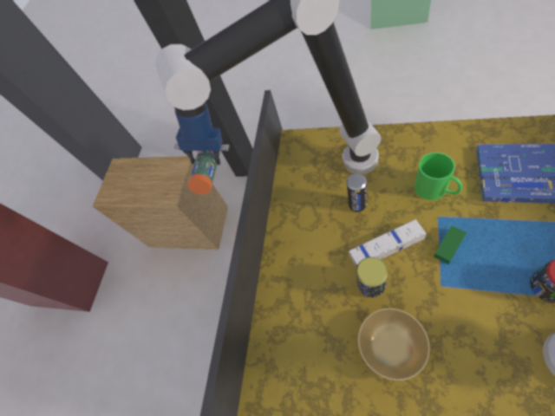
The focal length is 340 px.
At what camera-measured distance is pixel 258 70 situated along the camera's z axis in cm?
269.0

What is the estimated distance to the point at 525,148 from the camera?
981 millimetres

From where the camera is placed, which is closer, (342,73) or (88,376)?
(342,73)

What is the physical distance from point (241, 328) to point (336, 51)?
26.60 inches

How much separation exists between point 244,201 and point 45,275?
1.36 metres

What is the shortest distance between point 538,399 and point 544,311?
19.1 cm

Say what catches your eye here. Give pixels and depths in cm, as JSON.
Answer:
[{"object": "mug", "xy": [435, 170], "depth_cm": 100.3}, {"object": "bowl", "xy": [394, 344], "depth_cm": 83.2}, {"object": "can", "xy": [356, 192], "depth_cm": 92.8}]

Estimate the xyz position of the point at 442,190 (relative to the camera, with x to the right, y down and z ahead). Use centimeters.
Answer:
(45.8, -4.9, 95.3)

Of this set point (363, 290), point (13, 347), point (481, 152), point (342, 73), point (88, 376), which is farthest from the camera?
point (13, 347)

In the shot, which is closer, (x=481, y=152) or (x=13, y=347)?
(x=481, y=152)

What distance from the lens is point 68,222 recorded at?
235.7 centimetres

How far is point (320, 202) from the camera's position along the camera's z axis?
1.07m

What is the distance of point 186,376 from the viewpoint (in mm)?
1686

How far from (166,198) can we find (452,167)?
118.2 cm

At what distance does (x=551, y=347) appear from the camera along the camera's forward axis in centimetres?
73.4

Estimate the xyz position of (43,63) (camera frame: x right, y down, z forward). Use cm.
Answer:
(-120.9, -74.7, 177.7)

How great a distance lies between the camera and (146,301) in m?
1.93

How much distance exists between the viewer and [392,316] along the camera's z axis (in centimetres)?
84.2
